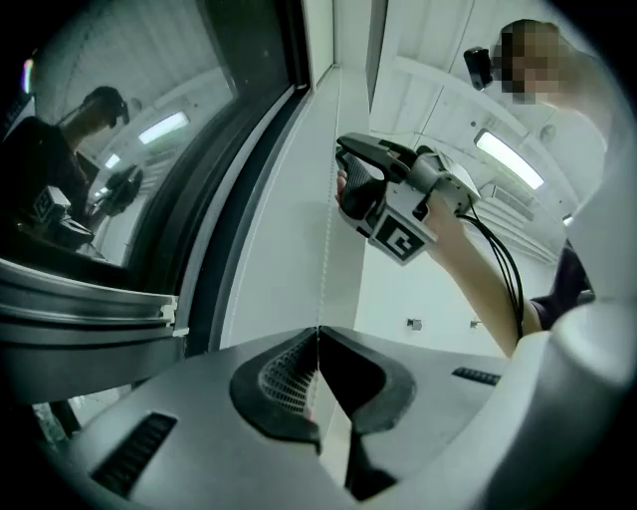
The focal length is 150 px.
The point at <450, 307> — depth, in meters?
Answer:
1.727
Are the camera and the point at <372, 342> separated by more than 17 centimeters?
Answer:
no
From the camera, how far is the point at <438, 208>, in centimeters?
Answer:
14.0
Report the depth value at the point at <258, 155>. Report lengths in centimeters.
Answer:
30.1
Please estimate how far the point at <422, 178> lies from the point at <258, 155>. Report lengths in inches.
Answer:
13.3
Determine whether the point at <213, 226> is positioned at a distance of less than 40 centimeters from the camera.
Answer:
yes
